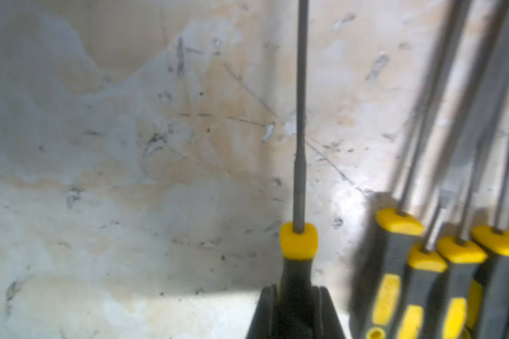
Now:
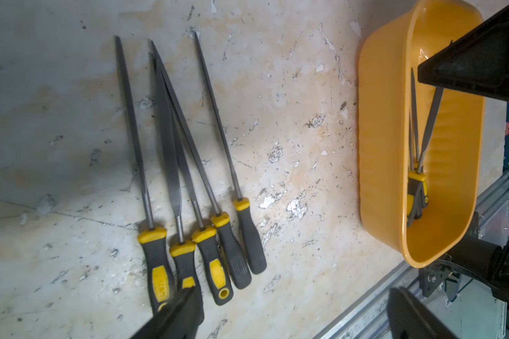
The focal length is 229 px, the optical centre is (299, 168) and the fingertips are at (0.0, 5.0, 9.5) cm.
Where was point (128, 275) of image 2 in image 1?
[338, 258]
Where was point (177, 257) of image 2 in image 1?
[416, 270]
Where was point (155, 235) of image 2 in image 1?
[409, 226]
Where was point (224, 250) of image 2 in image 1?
[483, 292]
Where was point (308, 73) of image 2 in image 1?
out of view
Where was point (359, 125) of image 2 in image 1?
out of view
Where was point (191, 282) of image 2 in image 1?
[418, 314]
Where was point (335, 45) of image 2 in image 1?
out of view
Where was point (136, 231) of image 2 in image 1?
[372, 205]
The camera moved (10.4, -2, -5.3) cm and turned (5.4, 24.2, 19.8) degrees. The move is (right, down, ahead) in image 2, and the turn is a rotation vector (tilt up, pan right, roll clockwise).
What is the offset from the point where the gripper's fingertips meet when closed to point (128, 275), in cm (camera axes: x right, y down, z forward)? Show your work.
In image 1: (338, 258)
Lens distortion: small
Without the rotation = (338, 258) rotated by (-5.4, -24.2, -19.8) degrees = (275, 280)
Disparity in x = 275 − 128 = 147 px
Pixels from centre = 275 − 299 = -24 px
Depth = (focal length × move right − pixels from centre × move ahead) ÷ disparity = (229 × 10.4 − (-24) × (-5.3)) ÷ 147 = (2381.6 − 127.2) ÷ 147 = 2254.4 ÷ 147 = 15.3 cm
Right of the camera ≈ -11.4 cm
Down from the camera ≈ 6.7 cm
Offset = (right, down, depth) − fingertips = (-11.4, 6.7, 15.3) − (0.0, 5.0, 9.5) = (-11.4, 1.7, 5.8) cm
Between the fingers? no
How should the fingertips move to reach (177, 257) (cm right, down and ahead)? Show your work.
In image 1: (416, 270)
Lens distortion: small
Without the rotation = (416, 270) rotated by (-5.4, -24.2, -19.8) degrees = (341, 254)
Disparity in x = 341 − 177 = 164 px
Pixels from centre = 341 − 299 = 42 px
Depth = (focal length × move right − pixels from centre × move ahead) ÷ disparity = (229 × 10.4 − 42 × (-5.3)) ÷ 164 = (2381.6 − (-222.6)) ÷ 164 = 2604.2 ÷ 164 = 15.9 cm
Right of the camera ≈ -8.4 cm
Down from the camera ≈ 5.8 cm
Offset = (right, down, depth) − fingertips = (-8.4, 5.8, 15.9) − (0.0, 5.0, 9.5) = (-8.4, 0.8, 6.4) cm
Between the fingers? no
